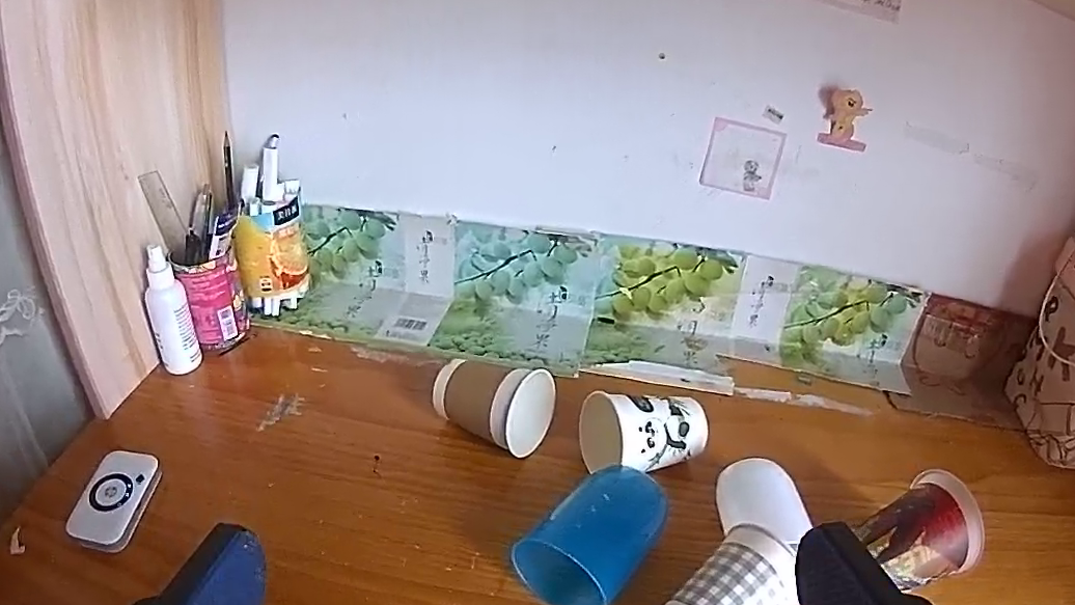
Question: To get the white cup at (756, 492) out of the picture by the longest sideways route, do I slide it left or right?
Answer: Left

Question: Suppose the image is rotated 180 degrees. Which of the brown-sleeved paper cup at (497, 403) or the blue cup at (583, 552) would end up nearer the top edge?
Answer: The blue cup

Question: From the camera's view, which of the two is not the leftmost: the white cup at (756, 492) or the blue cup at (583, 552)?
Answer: The white cup

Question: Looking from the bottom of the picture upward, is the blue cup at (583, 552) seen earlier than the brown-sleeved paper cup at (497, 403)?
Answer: Yes

